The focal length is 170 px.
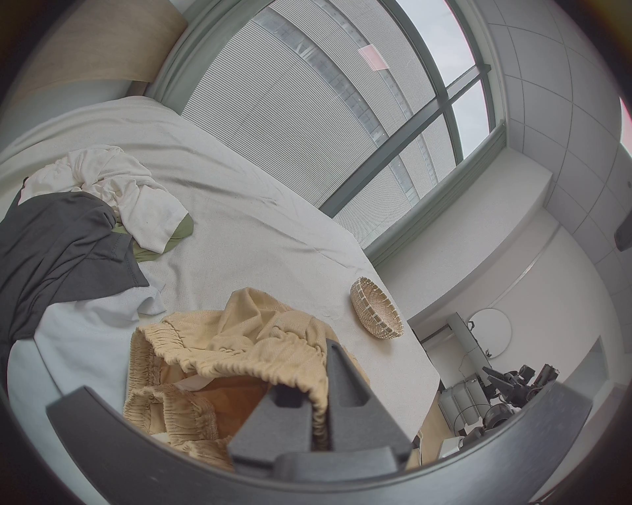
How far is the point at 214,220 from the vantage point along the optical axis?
1.268 feet

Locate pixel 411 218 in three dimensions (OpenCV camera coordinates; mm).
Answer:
(1044, -366, 1661)

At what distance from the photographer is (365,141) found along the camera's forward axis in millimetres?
1232

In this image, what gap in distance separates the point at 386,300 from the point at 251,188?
2.535ft

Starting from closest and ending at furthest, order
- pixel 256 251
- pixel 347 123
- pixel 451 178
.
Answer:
pixel 256 251
pixel 347 123
pixel 451 178

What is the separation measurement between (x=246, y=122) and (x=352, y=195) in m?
0.99

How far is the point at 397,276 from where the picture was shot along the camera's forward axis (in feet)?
6.26

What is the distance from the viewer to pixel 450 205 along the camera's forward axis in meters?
1.68

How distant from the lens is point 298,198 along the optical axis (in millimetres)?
1133

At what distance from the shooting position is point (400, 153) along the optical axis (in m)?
1.26

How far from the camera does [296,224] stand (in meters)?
0.75

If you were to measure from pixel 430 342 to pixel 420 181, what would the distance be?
80.34 inches

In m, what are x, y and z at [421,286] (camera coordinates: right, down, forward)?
(1.190, 0.377, 1.697)

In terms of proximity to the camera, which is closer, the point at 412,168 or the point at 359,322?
the point at 359,322

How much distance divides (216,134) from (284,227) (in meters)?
0.86

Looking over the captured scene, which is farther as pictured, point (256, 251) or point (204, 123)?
point (204, 123)

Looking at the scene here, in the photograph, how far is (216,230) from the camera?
0.37 metres

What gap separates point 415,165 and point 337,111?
0.90 m

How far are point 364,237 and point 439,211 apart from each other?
0.97m

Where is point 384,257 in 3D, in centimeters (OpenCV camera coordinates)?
(82.3, 5.2, 192.1)

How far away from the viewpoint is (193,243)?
29.8cm

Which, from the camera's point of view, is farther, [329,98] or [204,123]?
[329,98]

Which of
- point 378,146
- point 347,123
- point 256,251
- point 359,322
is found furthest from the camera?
point 378,146
